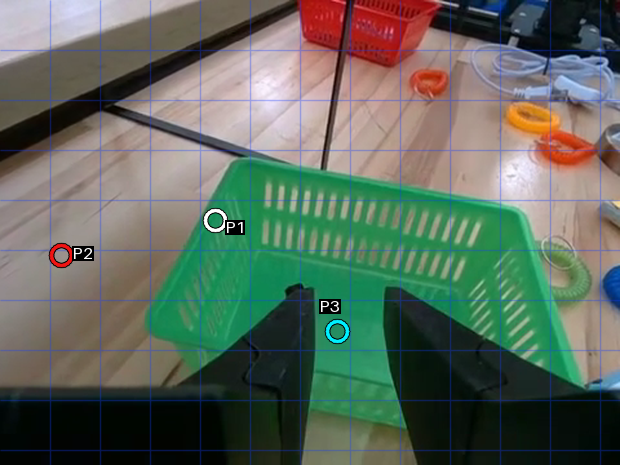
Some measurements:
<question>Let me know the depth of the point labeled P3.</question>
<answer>22.1 cm</answer>
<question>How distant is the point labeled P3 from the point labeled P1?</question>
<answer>8.6 cm</answer>
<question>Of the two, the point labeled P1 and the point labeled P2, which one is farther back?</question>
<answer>the point labeled P2</answer>
